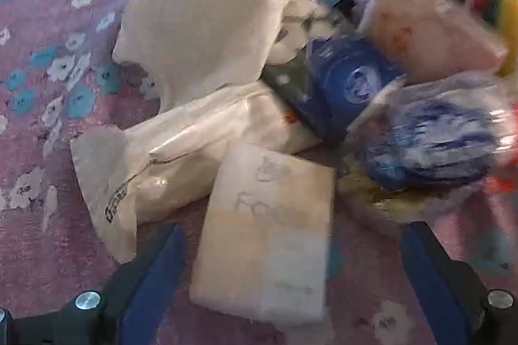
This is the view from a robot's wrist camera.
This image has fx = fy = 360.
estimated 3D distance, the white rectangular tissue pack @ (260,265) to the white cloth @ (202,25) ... 4.4 in
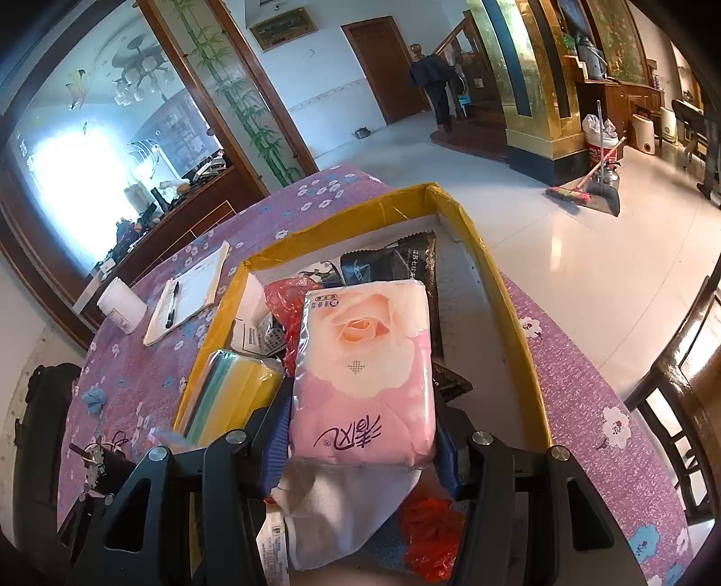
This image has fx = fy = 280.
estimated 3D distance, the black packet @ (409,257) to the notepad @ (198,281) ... 16.3 in
